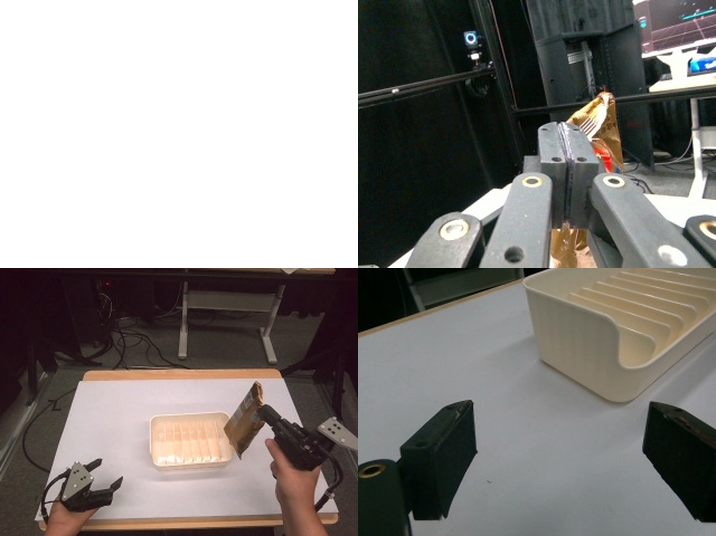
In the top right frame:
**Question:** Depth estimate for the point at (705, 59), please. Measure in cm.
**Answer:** 121.2 cm.

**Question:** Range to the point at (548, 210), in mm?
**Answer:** 60 mm.

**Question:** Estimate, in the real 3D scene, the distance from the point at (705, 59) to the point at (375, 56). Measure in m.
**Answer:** 1.573 m.

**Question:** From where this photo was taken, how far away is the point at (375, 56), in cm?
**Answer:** 107.6 cm.

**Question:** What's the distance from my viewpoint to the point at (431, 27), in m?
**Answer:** 1.296 m.

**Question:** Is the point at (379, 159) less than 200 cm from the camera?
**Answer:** Yes.

